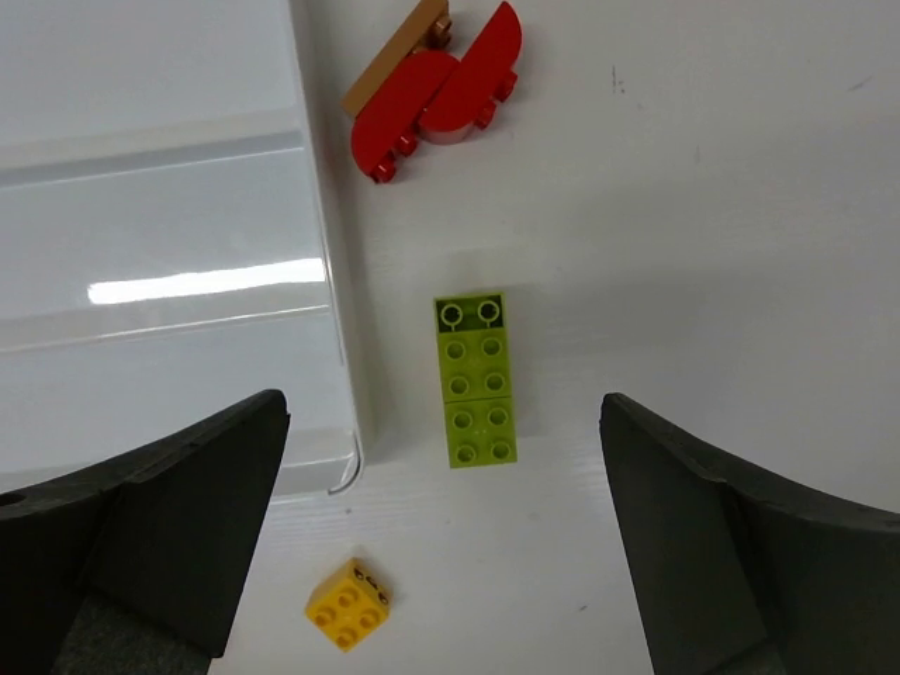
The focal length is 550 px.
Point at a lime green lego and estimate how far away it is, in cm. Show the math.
Pixel: (473, 350)
Edge pixels: (468, 295), (483, 464)
Size in pixels = √((483 − 468)² + (464 − 295)²) = 170 px
Actual size ≈ 7.6 cm
Depth = focal length × actual size / size in pixels = 550 × 7.6 / 170 = 24.6 cm
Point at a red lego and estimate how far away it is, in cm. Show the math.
Pixel: (485, 78)
Edge pixels: (438, 142), (521, 27)
Size in pixels = √((521 − 438)² + (142 − 27)²) = 142 px
Actual size ≈ 5.9 cm
Depth = focal length × actual size / size in pixels = 550 × 5.9 / 142 = 22.9 cm
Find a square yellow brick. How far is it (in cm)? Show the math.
Pixel: (348, 605)
Edge pixels: (325, 579), (373, 630)
Size in pixels = √((373 − 325)² + (630 − 579)²) = 70 px
Actual size ≈ 3.6 cm
Depth = focal length × actual size / size in pixels = 550 × 3.6 / 70 = 28.3 cm
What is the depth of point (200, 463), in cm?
10.3
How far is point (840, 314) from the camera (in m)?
0.28
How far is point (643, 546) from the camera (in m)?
0.12
